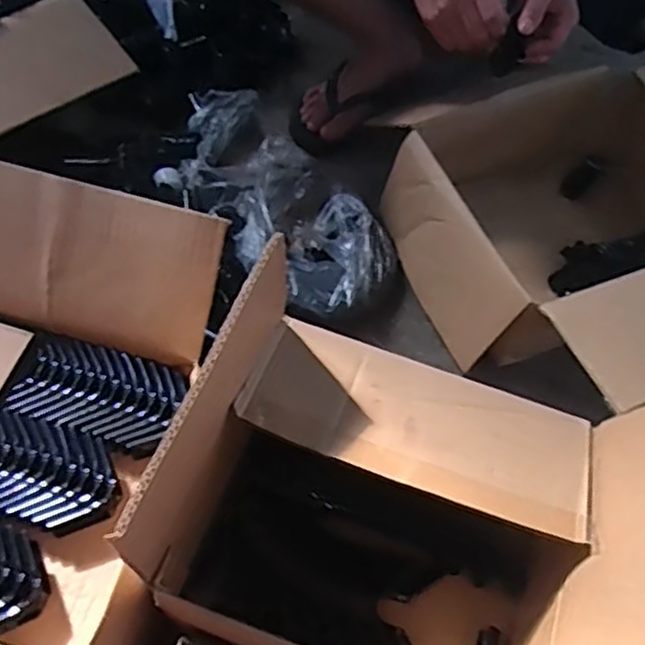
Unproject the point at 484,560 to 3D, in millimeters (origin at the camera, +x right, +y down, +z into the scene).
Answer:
(160, 236, 679)

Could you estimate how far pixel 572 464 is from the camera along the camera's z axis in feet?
1.932

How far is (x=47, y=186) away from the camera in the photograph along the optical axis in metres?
0.638

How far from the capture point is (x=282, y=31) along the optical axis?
3.676 ft

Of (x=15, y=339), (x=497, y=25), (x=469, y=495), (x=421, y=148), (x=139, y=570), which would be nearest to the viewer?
(x=139, y=570)

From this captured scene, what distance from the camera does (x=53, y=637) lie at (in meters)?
0.570

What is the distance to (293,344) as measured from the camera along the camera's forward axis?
0.653 metres

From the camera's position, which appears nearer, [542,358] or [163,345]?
[163,345]

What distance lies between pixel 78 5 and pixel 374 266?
520 mm

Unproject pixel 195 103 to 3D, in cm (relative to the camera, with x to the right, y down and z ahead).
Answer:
(-17.3, -29.7, 95.7)

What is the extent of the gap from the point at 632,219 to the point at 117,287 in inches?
26.60

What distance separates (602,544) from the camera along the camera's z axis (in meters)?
0.536

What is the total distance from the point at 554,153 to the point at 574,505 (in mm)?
539

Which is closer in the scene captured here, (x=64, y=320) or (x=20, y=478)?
(x=20, y=478)

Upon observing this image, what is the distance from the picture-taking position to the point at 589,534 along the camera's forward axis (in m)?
0.545

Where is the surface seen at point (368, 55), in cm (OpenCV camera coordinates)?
(6.3, -37.1, 97.4)

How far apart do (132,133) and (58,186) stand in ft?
1.357

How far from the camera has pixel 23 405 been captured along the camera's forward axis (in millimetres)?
646

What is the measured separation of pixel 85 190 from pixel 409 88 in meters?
0.564

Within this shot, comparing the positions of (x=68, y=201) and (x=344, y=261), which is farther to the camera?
(x=344, y=261)

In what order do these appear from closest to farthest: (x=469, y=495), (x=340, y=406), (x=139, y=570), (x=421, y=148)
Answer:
(x=139, y=570)
(x=469, y=495)
(x=340, y=406)
(x=421, y=148)

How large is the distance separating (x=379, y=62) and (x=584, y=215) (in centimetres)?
35.9

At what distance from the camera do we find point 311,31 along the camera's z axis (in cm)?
113.5
